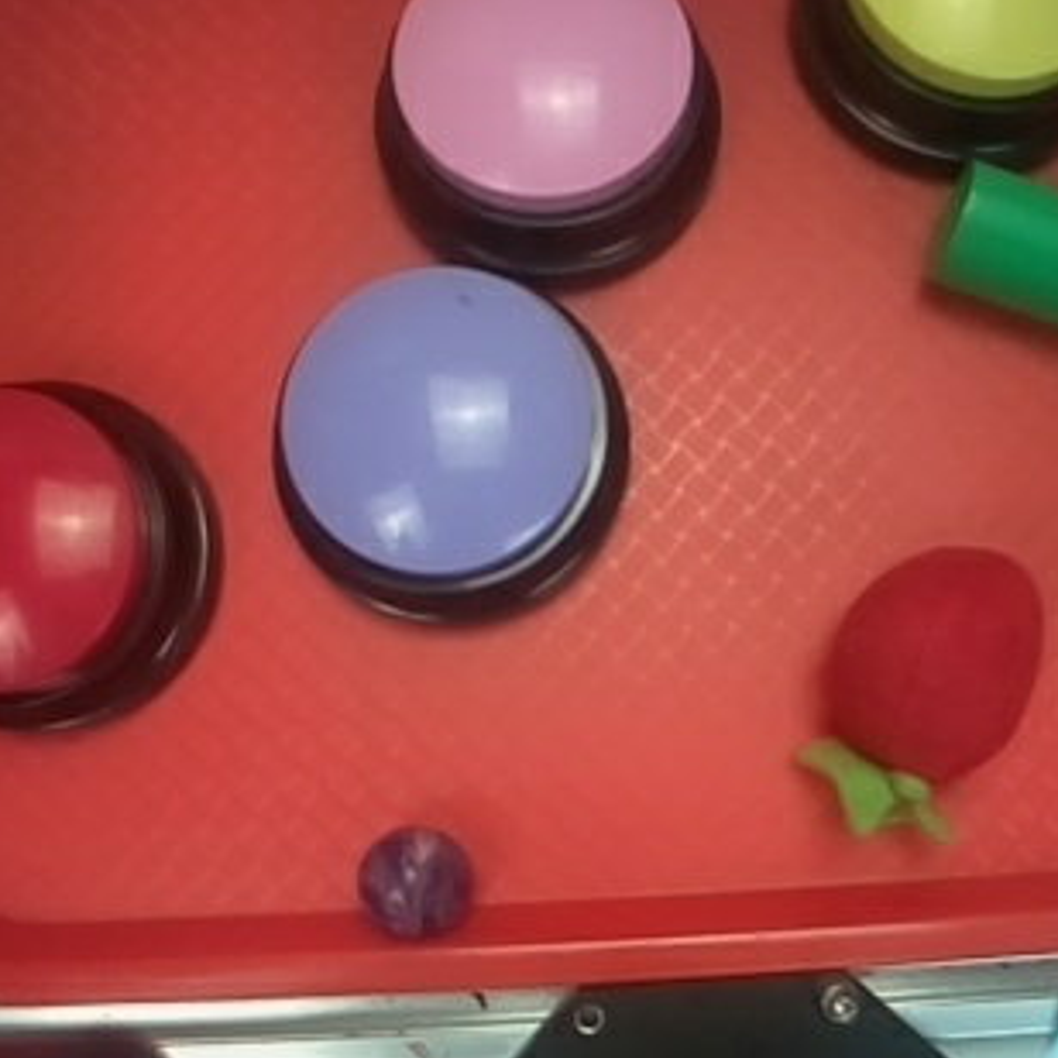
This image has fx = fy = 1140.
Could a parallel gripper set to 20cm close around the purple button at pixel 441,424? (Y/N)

Y

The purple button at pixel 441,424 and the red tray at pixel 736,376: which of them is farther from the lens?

From the camera's viewpoint, the farther of the purple button at pixel 441,424 and the red tray at pixel 736,376 is the red tray.

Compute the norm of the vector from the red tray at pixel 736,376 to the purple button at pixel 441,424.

The vector from the red tray at pixel 736,376 to the purple button at pixel 441,424 has a length of 8.1cm.

